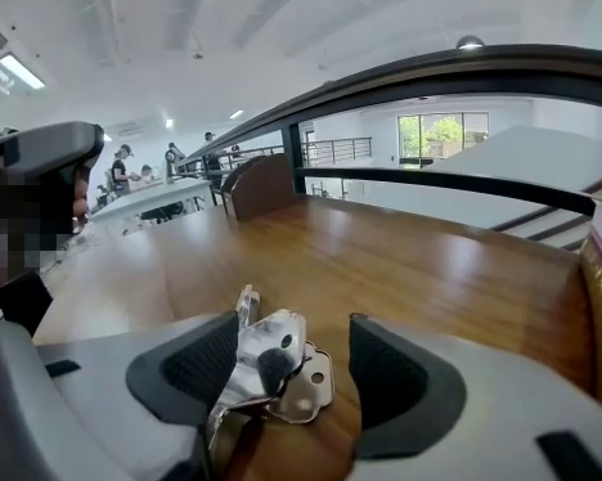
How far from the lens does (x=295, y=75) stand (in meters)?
4.037

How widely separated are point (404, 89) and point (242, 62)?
507.4 cm

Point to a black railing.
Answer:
(457, 62)

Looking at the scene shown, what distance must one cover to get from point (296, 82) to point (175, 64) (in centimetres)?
307.7

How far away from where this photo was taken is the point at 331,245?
0.279 meters

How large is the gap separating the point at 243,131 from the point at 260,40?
452.3cm

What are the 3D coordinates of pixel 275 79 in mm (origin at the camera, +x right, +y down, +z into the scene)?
(-608, -4078, 3871)

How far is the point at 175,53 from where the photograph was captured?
239.5cm

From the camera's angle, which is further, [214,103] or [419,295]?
[214,103]

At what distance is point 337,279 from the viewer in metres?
0.212

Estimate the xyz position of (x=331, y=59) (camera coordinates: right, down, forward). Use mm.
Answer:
(912, -4946, 3963)

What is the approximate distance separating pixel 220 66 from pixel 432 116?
7068mm

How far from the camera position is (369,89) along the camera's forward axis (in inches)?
12.22

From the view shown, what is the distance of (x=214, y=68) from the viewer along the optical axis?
3.033 meters

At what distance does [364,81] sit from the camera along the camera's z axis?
292mm

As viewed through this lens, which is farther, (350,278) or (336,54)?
(336,54)

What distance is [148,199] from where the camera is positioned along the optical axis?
35.88 inches

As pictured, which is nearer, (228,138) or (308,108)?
(308,108)
